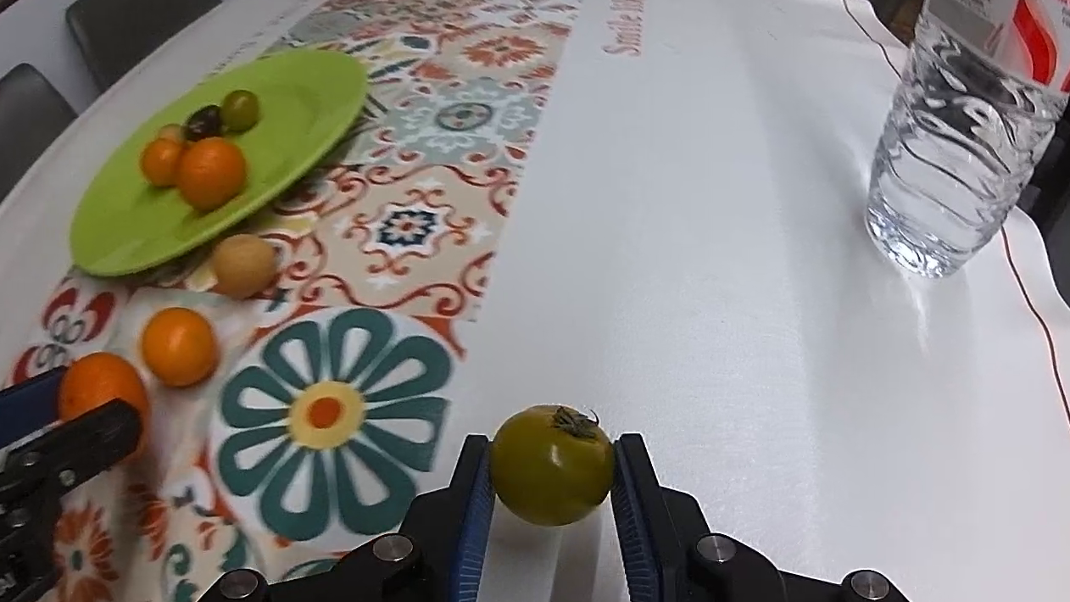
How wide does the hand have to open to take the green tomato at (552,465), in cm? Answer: 2.7
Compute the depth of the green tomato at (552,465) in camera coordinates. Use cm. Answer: 10.5
